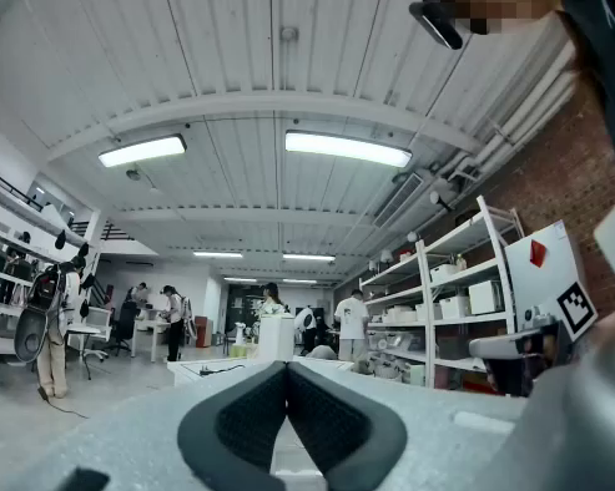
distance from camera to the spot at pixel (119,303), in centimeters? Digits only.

362.0

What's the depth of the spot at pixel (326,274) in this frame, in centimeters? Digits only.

582.5

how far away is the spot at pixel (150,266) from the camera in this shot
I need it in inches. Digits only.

172.6

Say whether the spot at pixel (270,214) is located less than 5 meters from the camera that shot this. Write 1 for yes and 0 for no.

1

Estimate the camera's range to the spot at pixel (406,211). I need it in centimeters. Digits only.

289.4

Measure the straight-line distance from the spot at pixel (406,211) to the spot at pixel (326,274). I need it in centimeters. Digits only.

342.4

